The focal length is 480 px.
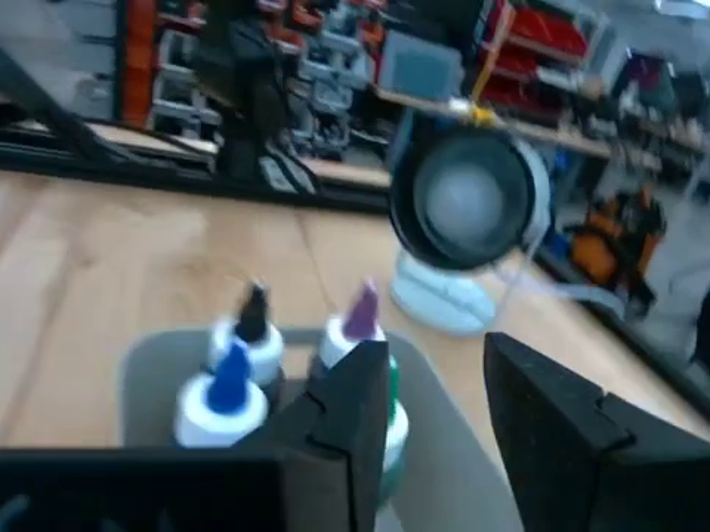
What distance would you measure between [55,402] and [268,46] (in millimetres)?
379

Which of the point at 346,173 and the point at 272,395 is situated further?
the point at 346,173

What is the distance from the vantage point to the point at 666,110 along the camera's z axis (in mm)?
3889

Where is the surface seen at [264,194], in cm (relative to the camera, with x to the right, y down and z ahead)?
(-10.2, -8.1, 55.2)

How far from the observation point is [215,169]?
0.55 metres

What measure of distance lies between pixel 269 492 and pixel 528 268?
591mm

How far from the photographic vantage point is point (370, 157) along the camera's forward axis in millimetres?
2309

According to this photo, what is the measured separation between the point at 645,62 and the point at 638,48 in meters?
0.15

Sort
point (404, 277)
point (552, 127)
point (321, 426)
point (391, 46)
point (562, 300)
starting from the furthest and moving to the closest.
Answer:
point (552, 127), point (391, 46), point (562, 300), point (404, 277), point (321, 426)

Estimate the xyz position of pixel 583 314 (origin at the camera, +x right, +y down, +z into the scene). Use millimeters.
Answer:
(255, 54, 516)

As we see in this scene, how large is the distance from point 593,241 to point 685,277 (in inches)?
52.66

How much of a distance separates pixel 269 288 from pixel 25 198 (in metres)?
0.23

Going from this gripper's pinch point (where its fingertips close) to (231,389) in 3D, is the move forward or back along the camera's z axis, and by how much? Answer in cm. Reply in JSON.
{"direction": "forward", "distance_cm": 4.8}

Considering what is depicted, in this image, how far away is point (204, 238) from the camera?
1.495ft

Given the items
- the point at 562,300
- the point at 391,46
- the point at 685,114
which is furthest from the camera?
the point at 685,114

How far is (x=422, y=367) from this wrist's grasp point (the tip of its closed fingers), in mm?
133

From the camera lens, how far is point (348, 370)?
8.4 cm

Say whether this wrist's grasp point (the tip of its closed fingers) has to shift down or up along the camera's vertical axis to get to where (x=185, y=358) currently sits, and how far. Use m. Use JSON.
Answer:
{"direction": "down", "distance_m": 0.022}

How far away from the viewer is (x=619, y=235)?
2.61 m

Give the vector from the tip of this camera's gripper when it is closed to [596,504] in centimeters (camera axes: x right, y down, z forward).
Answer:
(1.1, 1.0, -5.2)

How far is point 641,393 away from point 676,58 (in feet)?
15.28

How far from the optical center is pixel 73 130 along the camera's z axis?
0.48m

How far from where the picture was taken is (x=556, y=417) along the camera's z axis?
66mm

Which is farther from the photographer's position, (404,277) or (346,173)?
(346,173)

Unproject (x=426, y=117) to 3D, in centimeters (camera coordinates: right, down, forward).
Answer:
(34.9, -71.6, 229.8)

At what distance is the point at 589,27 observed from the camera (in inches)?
160.16

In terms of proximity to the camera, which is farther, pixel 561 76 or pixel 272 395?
pixel 561 76
